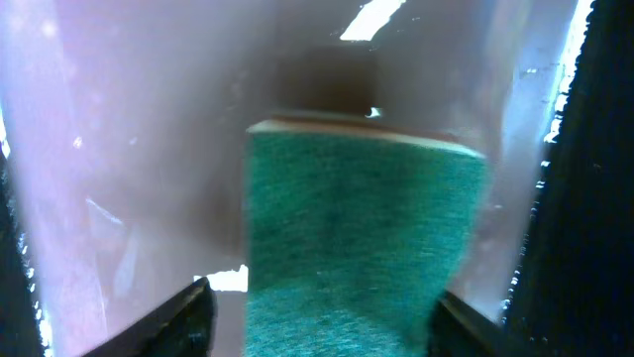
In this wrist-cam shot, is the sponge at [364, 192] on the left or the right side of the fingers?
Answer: Easy: right.
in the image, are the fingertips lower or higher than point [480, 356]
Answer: The fingertips are higher in the image.
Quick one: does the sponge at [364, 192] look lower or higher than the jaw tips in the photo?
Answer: In the photo, the sponge at [364, 192] appears higher than the jaw tips.
